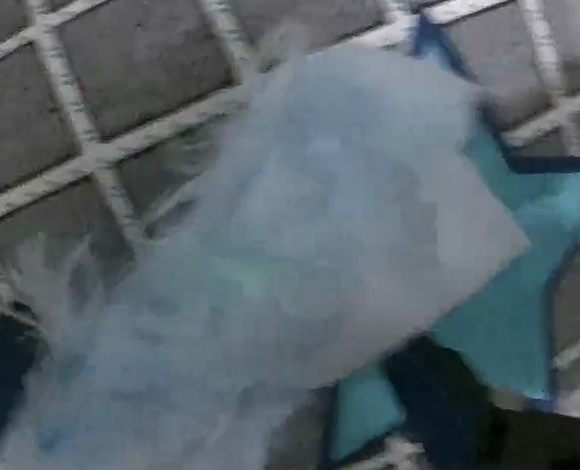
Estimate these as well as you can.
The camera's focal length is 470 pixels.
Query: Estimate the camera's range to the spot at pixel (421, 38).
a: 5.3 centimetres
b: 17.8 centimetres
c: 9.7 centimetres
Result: c
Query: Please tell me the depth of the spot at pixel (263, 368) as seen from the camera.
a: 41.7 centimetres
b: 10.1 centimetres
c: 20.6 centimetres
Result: b
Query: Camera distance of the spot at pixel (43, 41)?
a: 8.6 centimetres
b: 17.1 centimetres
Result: a
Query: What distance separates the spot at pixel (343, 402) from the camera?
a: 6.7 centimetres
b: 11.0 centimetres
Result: b
